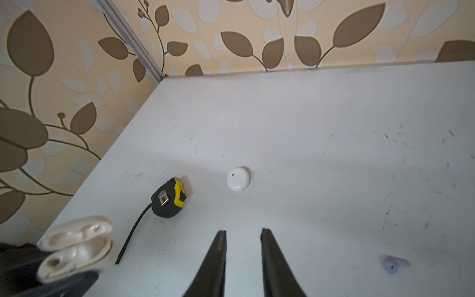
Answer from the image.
Question: Turning the camera which way, left or right, would fail to move the lid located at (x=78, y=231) toward the centre of the frame?
Answer: right

Question: Pulling the lid to centre it in the picture: is the leading edge its left or right side?
Answer: right

Question: Should the photographer's focus distance for the lavender earbud located at (x=391, y=262) be set farther or nearer compared with that for the lid?
Answer: farther

Question: If the two vertical halves of the frame changed places, would the lavender earbud located at (x=391, y=262) be found to the right of the centre line?
Answer: no

Question: Would it be correct to say the lid sits farther from the lens than the lavender earbud located at (x=391, y=262)?
Answer: no

Question: To hold on to the lavender earbud located at (x=391, y=262) with a single half-width crop, which side should I cut away, right or left?
Answer: left

